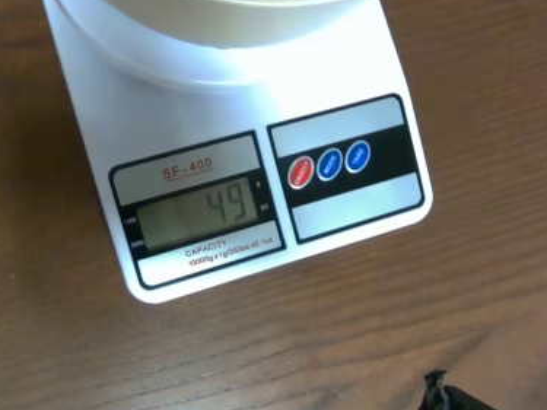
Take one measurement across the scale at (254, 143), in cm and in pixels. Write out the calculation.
Real span ≈ 15.0 cm
Opposite edges: (85, 146), (397, 55)
Apparent span = sqrt((397 - 85)^2 + (146 - 55)^2) = 325 px
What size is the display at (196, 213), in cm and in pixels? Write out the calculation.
Real span ≈ 5.1 cm
Opposite edges: (142, 229), (253, 198)
Apparent span = sqrt((253 - 142)^2 + (229 - 198)^2) = 115 px
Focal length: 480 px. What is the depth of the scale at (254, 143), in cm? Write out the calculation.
Distance = focal length * real span / apparent span = 480 * 15.0 / 325 = 22.2 cm
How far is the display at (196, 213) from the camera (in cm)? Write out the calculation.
Distance = focal length * real span / apparent span = 480 * 5.1 / 115 = 21.3 cm
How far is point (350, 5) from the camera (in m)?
0.143
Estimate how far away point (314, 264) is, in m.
0.230
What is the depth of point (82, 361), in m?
0.214
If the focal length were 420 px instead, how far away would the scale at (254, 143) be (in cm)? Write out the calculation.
Distance = focal length * real span / apparent span = 420 * 15.0 / 325 = 19.4 cm
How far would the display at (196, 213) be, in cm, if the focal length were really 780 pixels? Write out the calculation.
Distance = focal length * real span / apparent span = 780 * 5.1 / 115 = 34.6 cm
